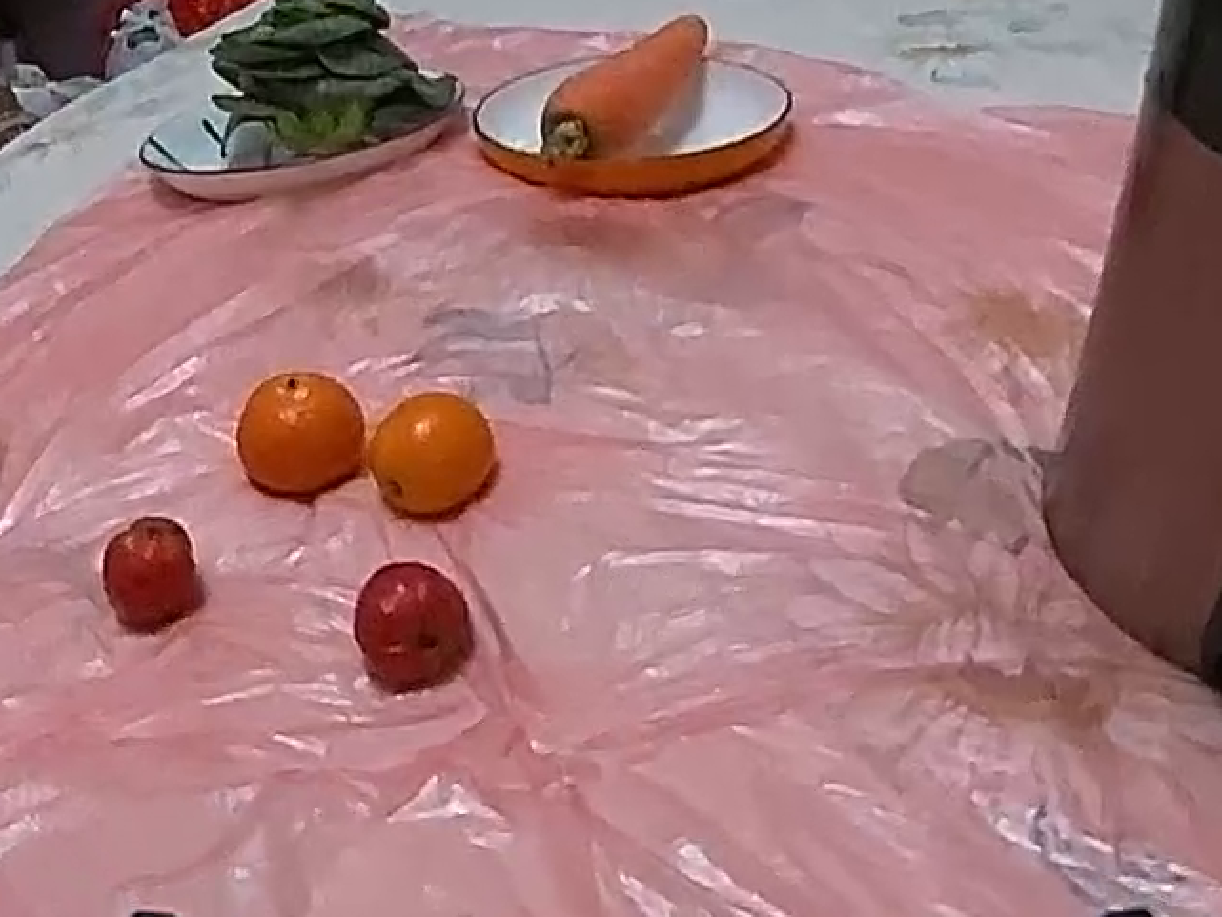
(1) Compute the depth of the red fruit seen at x=412, y=622 in camera coordinates. Reply in plain English.
Solution: The depth is 31.7 cm.
(2) How wide should I open the fingers to get around the red fruit seen at x=412, y=622? Reply in plain English.
Solution: Best guess: 3.2 cm.
